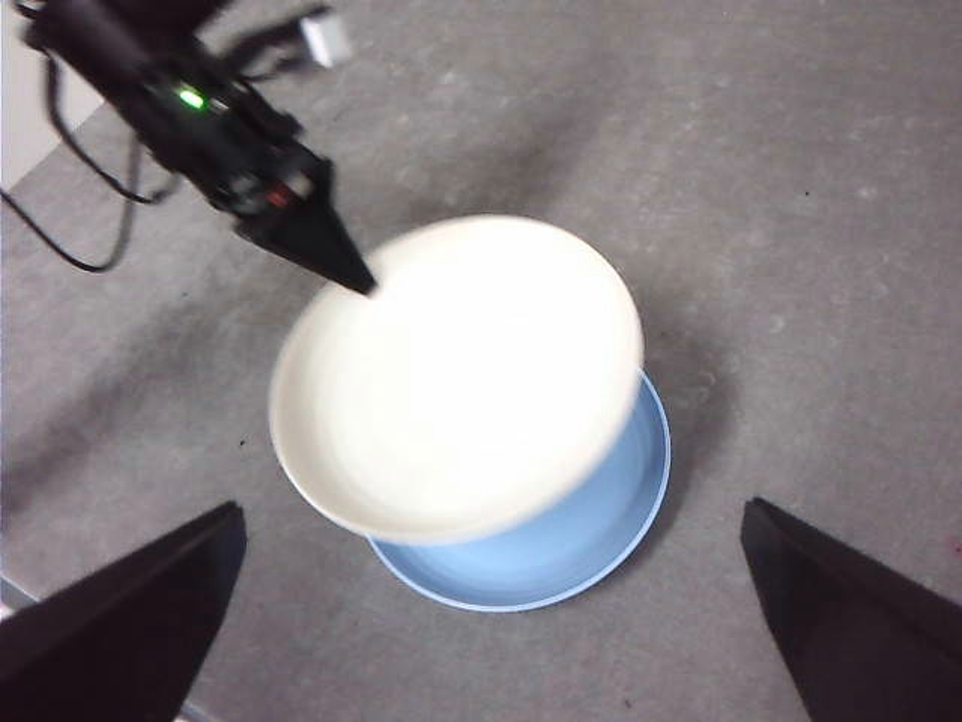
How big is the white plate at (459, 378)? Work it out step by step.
True span ≈ 19.5 cm
Opposite edges: (297, 488), (617, 275)
Apparent span = √((617 - 297)² + (488 - 275)²) = 384 px
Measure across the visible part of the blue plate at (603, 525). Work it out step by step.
True span ≈ 16.5 cm
Opposite edges: (423, 595), (671, 449)
Apparent span = √((671 - 423)² + (595 - 449)²) = 288 px
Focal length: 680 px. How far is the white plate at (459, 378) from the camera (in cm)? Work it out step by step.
Distance from the camera = focal length × true span / apparent span = 680 × 19.5 / 384 = 34.5 cm
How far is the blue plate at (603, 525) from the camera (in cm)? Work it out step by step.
Distance from the camera = focal length × true span / apparent span = 680 × 16.5 / 288 = 39.0 cm
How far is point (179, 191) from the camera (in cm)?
68.3
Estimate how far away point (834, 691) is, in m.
0.095
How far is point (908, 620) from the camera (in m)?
0.080
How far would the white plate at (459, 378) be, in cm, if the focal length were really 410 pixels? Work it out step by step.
Distance from the camera = focal length × true span / apparent span = 410 × 19.5 / 384 = 20.8 cm
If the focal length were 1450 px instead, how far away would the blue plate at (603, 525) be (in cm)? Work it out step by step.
Distance from the camera = focal length × true span / apparent span = 1450 × 16.5 / 288 = 83.1 cm
